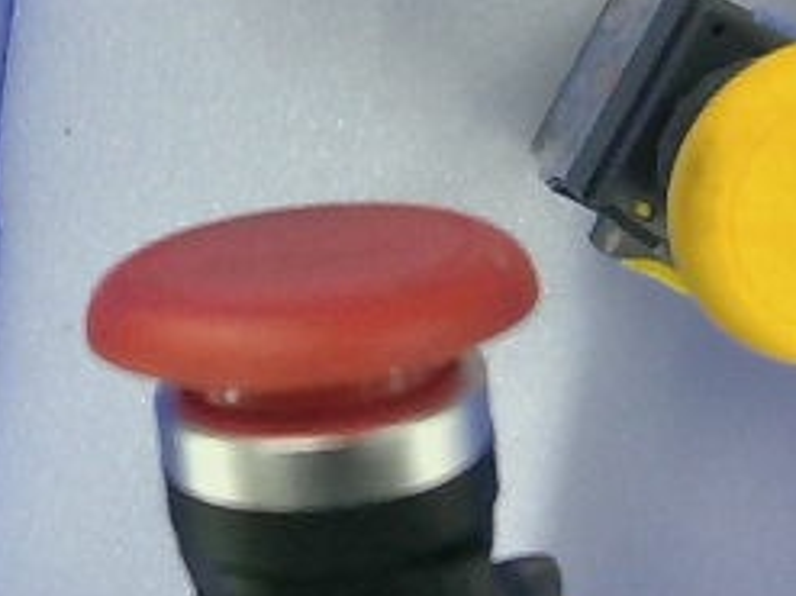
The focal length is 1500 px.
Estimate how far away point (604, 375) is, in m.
0.254
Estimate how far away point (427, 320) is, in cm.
12.9
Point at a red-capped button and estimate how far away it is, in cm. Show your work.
Location: (359, 301)
Endpoints: (87, 316), (538, 291)
Size in pixels = √((538 - 87)² + (316 - 291)²) = 452 px
Physical size ≈ 4.1 cm
Distance = focal length × physical size / size in pixels = 1500 × 4.1 / 452 = 13.6 cm
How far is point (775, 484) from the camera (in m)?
0.259
